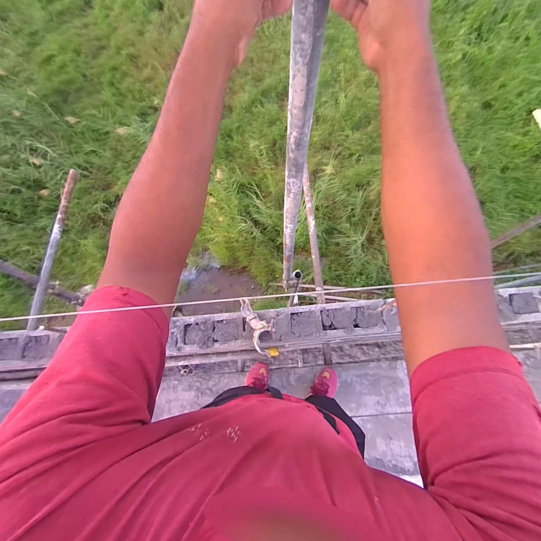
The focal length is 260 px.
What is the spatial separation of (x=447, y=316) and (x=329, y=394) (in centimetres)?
134.0

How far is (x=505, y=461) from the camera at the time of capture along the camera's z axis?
0.17m

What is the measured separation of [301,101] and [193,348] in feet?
2.89

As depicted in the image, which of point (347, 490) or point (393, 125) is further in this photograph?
point (393, 125)

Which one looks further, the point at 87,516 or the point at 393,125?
the point at 393,125

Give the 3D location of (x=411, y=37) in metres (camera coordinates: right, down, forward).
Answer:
(0.142, -0.233, 0.263)

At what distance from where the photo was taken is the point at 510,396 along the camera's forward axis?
192 millimetres

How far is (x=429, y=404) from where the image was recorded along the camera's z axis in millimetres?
211

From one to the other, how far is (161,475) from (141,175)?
272 mm

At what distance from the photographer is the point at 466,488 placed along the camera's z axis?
17.3cm

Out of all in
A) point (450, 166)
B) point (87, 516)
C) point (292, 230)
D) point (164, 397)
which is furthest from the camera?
point (164, 397)

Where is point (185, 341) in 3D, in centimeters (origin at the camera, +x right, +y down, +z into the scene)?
(-33.1, 27.7, 101.7)

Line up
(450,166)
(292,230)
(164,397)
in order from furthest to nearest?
(164,397), (292,230), (450,166)

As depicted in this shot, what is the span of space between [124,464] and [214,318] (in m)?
0.85

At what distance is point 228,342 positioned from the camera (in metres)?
1.02

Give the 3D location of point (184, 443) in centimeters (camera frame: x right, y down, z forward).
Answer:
(-8.0, 16.2, 24.5)

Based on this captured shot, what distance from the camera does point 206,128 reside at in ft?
0.94

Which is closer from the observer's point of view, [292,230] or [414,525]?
[414,525]

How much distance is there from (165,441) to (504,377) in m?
0.29

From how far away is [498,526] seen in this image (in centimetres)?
15.4

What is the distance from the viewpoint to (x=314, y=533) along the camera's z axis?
176 millimetres

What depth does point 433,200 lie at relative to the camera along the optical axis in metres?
0.26

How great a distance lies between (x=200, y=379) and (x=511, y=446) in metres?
1.51
